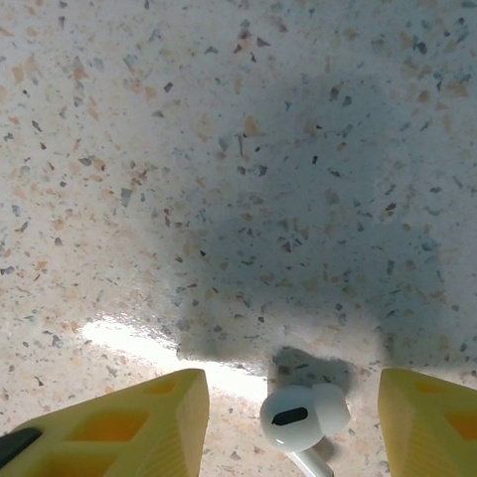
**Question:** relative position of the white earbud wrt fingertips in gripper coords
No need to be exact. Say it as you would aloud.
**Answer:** Two millimetres right, nine millimetres down and zero millimetres back

